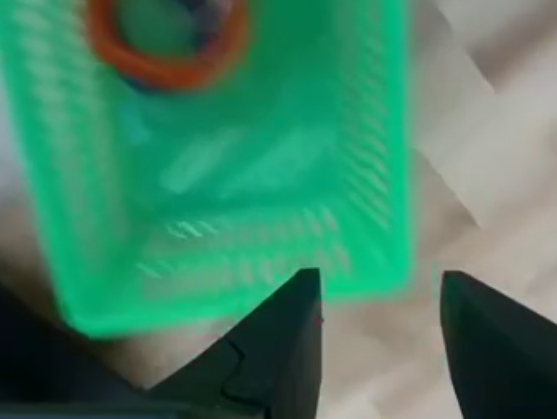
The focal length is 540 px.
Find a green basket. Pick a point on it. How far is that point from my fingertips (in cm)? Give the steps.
Where the fingertips would meet: at (379, 298), depth ~ 11.0 cm
Green basket: at (211, 119), depth ~ 20.8 cm
Forward = object depth - fingertip depth = 20.8 - 11.0 = 9.8 cm
Right of the fingertips ~ -5.6 cm
Down from the fingertips ~ -5.2 cm
Distance = sqrt(forward**2 + right**2 + down**2) = sqrt(9.8**2 + (-5.6)**2 + (-5.2)**2) = 12.4 cm
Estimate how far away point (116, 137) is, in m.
0.202
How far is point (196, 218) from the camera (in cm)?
22.0
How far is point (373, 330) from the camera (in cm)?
25.6
